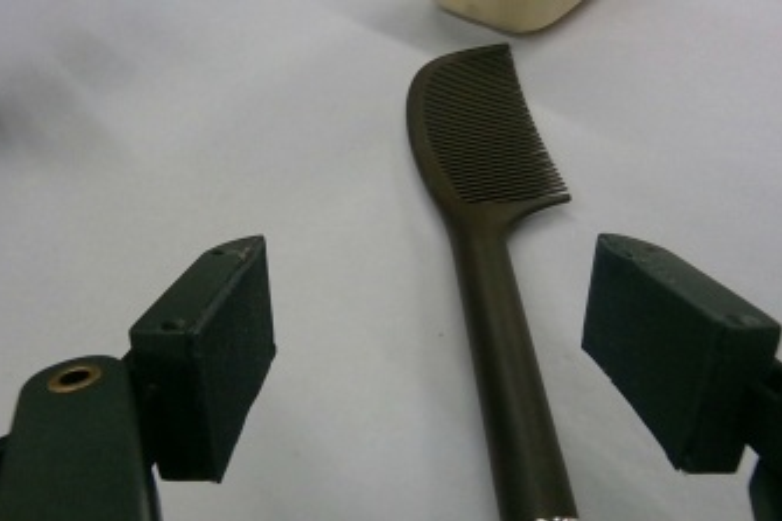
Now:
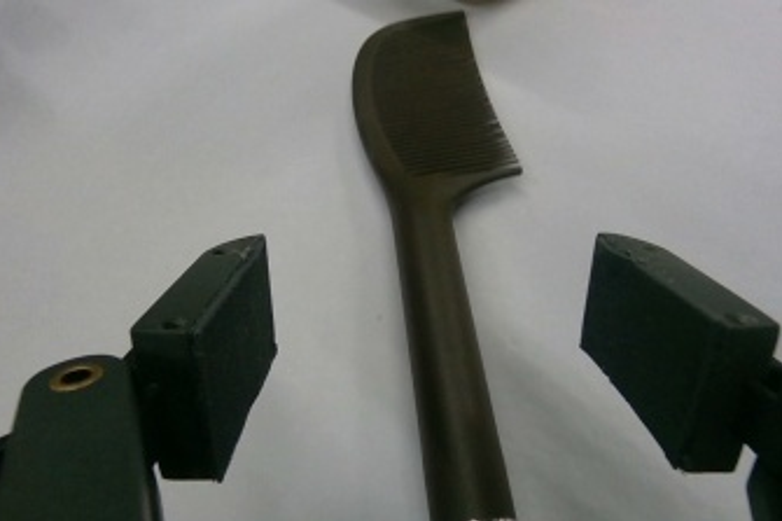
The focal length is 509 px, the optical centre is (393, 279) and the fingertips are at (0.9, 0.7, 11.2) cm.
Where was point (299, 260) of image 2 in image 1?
[364, 281]
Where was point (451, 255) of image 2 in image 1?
[508, 278]
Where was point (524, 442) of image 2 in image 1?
[581, 449]
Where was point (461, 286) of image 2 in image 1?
[519, 306]
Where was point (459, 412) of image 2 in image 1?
[524, 422]
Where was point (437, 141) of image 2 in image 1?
[490, 170]
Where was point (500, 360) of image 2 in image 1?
[556, 375]
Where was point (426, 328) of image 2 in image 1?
[489, 345]
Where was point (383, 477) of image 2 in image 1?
[454, 479]
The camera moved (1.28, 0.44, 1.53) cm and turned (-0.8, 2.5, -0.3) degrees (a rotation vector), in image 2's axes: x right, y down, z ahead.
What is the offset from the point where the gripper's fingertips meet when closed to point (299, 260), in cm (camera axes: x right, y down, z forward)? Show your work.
Same point in image 1: (364, 281)
Lens distortion: small
Without the rotation = (364, 281) rotated by (0.8, -2.5, 0.3) degrees = (342, 274)
Shift in x = 342 - 299 = 43 px
Pixels from centre = 342 - 393 = -51 px
Depth = (focal length * move right - pixels from centre * move ahead) / shift = (509 * 1.28 - (-51) * 1.53) / 43 = (651.52 - (-78.03)) / 43 = 729.55 / 43 = 17.0 cm
Right of the camera = (x - centre x) * depth / focal length = (299 - 393) * 17.0 / 509 = -3.1 cm
Down from the camera = (y - centre y) * depth / focal length = (260 - 279) * 17.0 / 509 = -0.6 cm
Offset = (right, down, depth) - fingertips = (-3.1, -0.6, 17.0) - (0.9, 0.7, 11.2) = (-4.0, -1.3, 5.8) cm
Between the fingers? no
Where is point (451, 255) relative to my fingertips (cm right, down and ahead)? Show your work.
Same point in image 1: (508, 278)
Lens distortion: small
Without the rotation = (508, 278) rotated by (0.8, -2.5, 0.3) degrees = (485, 271)
Shift in x = 485 - 451 = 34 px
Pixels from centre = 485 - 393 = 92 px
Depth = (focal length * move right - pixels from centre * move ahead) / shift = (509 * 1.28 - 92 * 1.53) / 34 = (651.52 - 140.76) / 34 = 510.76 / 34 = 15.0 cm
Right of the camera = (x - centre x) * depth / focal length = (451 - 393) * 15.0 / 509 = 1.7 cm
Down from the camera = (y - centre y) * depth / focal length = (255 - 279) * 15.0 / 509 = -0.7 cm
Offset = (right, down, depth) - fingertips = (1.7, -0.7, 15.0) - (0.9, 0.7, 11.2) = (0.8, -1.4, 3.8) cm
Between the fingers? no
